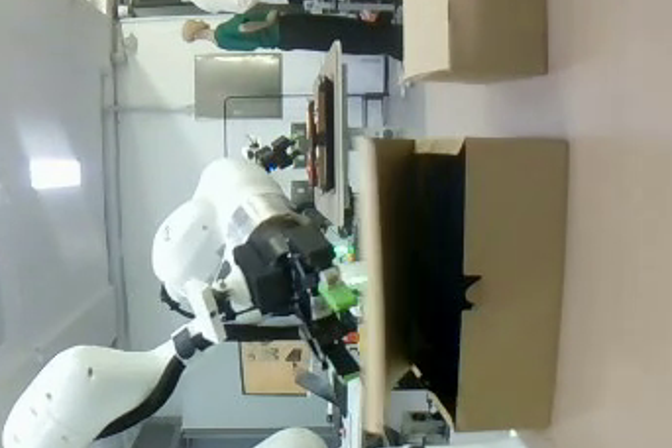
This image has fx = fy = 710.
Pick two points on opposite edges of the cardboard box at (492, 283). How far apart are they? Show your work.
Real span ~ 16.2 cm
Endpoints: (368, 285), (563, 282)
Apparent span = sqrt((563 - 368)**2 + (285 - 282)**2) = 195 px
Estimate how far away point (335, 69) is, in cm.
220.5
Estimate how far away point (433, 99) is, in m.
0.94
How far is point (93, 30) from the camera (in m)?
5.54
